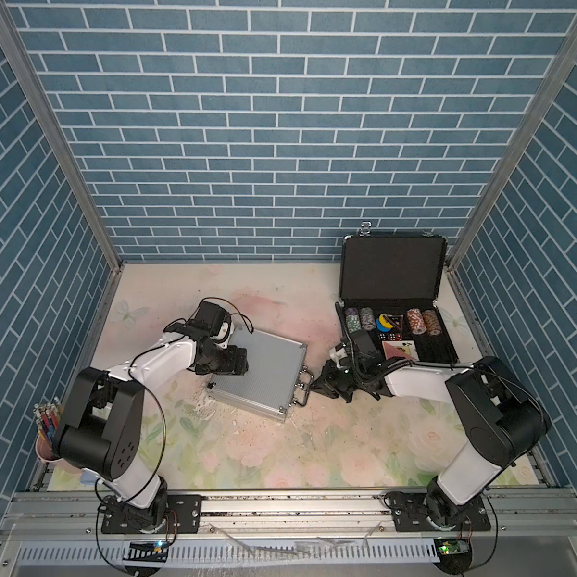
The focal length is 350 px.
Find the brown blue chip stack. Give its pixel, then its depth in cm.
(433, 326), 102.2 cm
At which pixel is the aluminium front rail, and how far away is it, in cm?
(28, 518), 76.1 cm
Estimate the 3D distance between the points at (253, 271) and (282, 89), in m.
0.568
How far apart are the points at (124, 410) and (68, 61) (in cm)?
79.6
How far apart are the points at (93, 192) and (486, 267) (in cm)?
121.5
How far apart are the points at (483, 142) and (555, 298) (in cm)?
44.5
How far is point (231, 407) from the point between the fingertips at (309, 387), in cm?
21.0
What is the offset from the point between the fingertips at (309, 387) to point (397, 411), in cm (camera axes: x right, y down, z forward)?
22.3, 5.8, -2.0
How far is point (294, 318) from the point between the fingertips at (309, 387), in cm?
23.5
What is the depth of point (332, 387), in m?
0.835
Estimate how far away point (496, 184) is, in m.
1.007
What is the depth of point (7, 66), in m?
0.768
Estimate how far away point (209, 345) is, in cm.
71.4
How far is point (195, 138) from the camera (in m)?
0.929
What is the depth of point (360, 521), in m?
0.746
